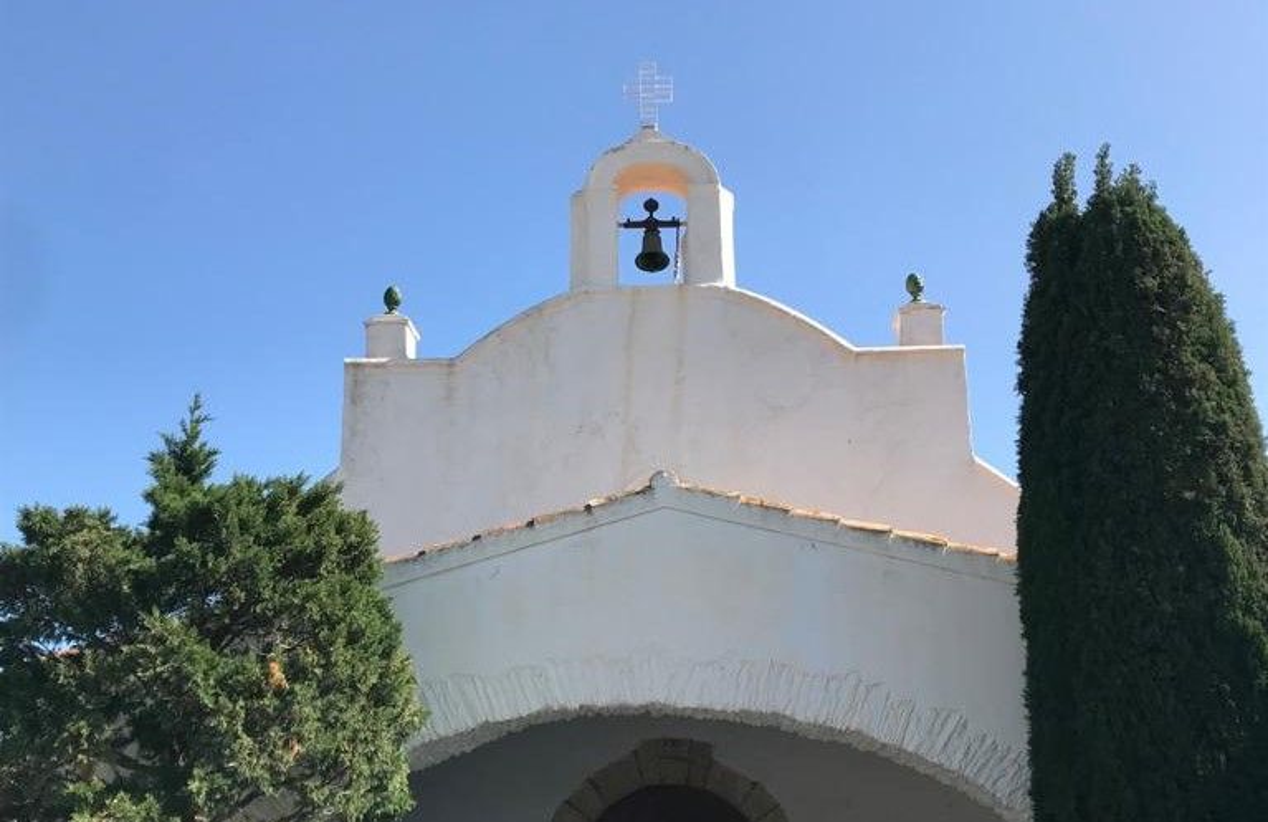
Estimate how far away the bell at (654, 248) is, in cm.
1018.0
